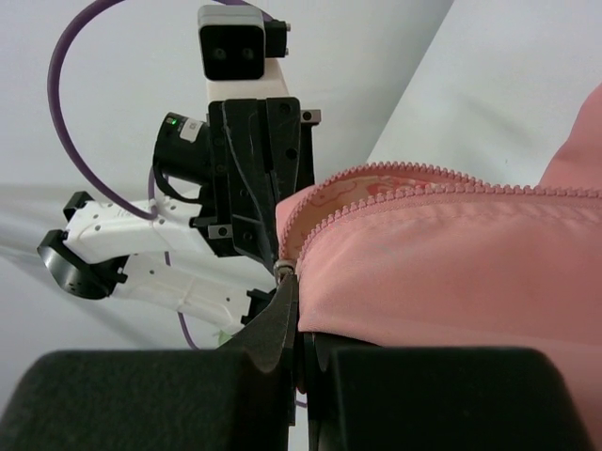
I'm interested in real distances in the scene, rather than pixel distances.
the point at (55, 207) / the point at (326, 263) distance: 987 millimeters
depth difference (the point at (481, 16) farther than the point at (323, 330)): 429 millimeters
depth of the point at (55, 207): 878 millimeters
distance camera to the point at (326, 263): 104 millimeters
viewer distance to the point at (280, 25): 239 millimeters
the point at (280, 25) → the point at (323, 330) length: 219 millimeters
sensor-to-point at (4, 339) distance: 1113 millimeters
viewer distance to the point at (507, 241): 94 millimeters
